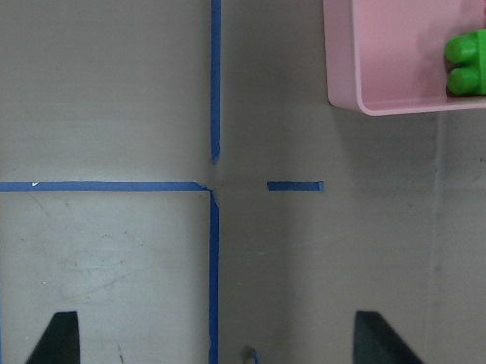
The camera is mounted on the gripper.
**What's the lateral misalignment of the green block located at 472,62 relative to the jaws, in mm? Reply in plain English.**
The lateral move that lines the hand up with the green block located at 472,62 is 270 millimetres right.

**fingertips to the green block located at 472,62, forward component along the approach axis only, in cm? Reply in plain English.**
Ignoring sideways offset, the green block located at 472,62 is ahead of the fingertips along the gripper's axis by 30.3 centimetres.

